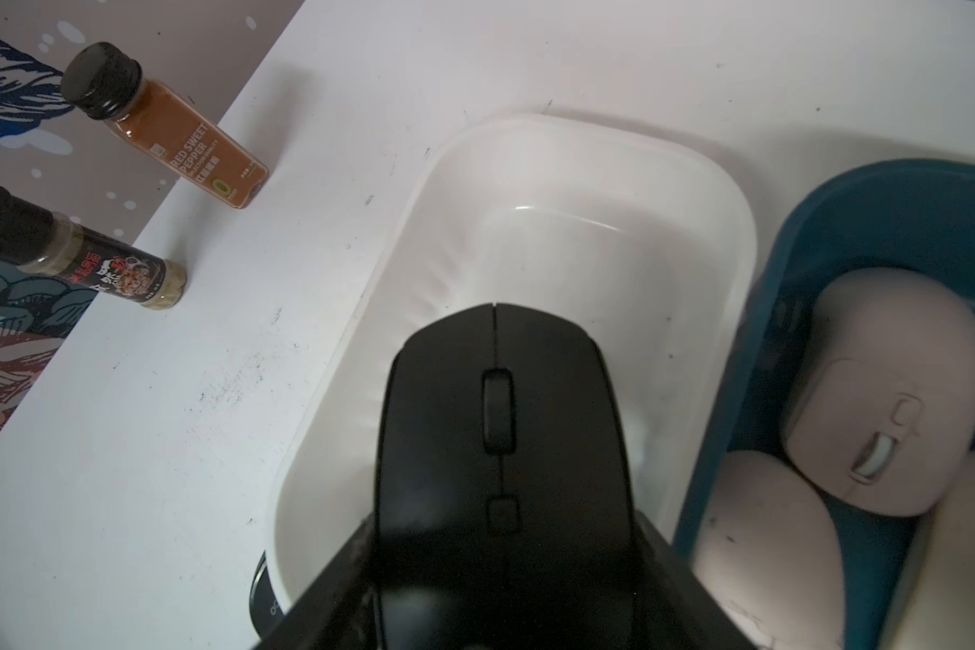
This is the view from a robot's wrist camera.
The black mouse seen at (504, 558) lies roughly 1.0 in from the fingertips.
